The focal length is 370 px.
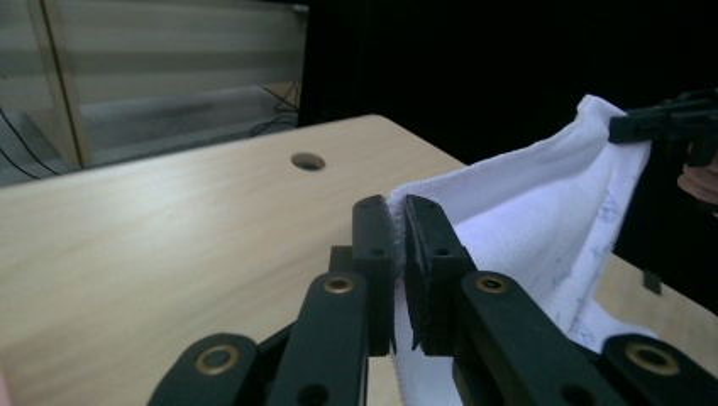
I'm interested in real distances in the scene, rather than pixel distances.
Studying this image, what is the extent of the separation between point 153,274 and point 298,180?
21.3 cm

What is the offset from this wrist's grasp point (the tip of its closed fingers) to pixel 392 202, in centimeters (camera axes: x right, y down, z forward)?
(0.1, -0.8, 0.3)

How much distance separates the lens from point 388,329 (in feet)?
0.26

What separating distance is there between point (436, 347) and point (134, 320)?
28.2cm

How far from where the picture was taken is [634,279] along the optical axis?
477 millimetres

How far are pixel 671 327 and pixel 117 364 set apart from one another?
55.3 cm

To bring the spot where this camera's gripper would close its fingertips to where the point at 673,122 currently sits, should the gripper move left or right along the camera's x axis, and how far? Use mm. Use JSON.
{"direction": "right", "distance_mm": 251}

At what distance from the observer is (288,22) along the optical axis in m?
1.73

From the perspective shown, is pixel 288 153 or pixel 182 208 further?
pixel 288 153

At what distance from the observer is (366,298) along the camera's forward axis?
0.07 m

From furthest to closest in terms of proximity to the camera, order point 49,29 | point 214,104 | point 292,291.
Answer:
point 214,104
point 49,29
point 292,291

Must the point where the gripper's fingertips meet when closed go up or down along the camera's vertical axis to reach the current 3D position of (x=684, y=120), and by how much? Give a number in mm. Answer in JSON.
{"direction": "up", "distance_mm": 75}

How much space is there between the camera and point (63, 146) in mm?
1289

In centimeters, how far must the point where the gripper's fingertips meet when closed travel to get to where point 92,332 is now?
26.9

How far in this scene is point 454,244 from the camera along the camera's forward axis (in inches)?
3.24

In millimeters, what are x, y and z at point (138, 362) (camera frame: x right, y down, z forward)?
(-155, 112, 256)

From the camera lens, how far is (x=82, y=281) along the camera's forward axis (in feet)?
0.97

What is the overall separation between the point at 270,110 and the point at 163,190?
5.909ft

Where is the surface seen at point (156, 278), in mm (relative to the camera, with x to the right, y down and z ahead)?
(-174, 64, 314)

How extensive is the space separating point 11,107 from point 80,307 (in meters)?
1.23

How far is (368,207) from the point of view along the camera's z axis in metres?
0.10

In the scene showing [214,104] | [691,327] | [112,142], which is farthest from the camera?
[214,104]

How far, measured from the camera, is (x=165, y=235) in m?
0.35

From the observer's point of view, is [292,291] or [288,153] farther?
[288,153]

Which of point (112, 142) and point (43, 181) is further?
point (112, 142)

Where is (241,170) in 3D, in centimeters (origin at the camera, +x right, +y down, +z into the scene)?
(-15.0, -4.2, 46.7)

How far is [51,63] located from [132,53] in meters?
0.24
